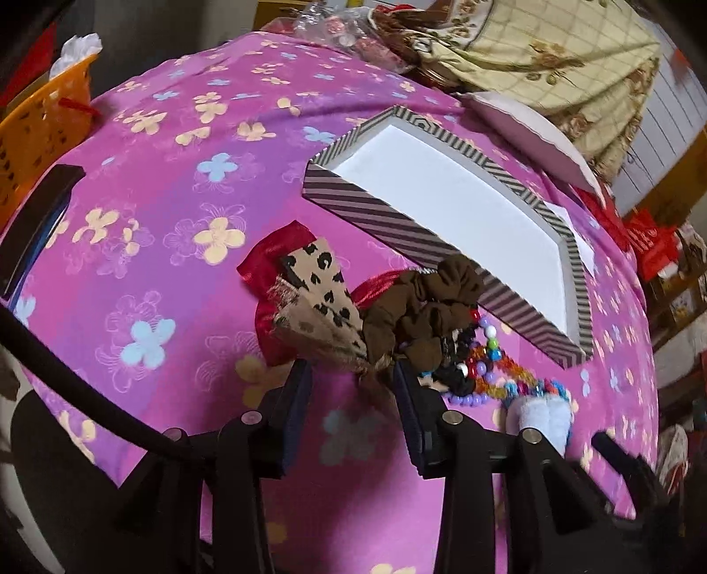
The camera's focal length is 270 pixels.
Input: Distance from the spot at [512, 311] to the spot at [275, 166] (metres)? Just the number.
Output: 0.250
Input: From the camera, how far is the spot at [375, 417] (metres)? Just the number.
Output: 0.155
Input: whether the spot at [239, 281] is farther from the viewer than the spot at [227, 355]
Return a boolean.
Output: true
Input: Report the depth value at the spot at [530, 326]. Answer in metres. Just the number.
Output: 0.207
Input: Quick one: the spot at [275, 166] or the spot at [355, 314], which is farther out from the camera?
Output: spot at [275, 166]
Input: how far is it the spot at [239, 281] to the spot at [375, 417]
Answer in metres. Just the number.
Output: 0.123
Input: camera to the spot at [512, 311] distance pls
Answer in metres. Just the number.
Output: 0.205
